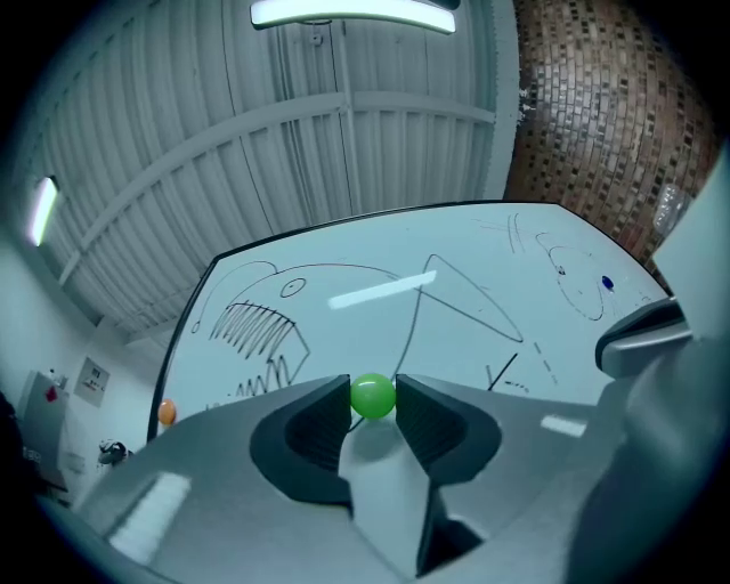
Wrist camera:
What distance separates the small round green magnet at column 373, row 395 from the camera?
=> Depth: 4.0 in.
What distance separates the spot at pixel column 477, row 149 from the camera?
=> Depth: 50.5 in.
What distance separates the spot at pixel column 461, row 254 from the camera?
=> Depth: 9.0 in.
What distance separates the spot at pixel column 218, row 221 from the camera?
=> Depth: 45.1 in.
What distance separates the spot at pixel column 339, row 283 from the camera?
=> Depth: 8.2 in.
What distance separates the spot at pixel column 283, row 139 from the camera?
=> Depth: 36.8 in.
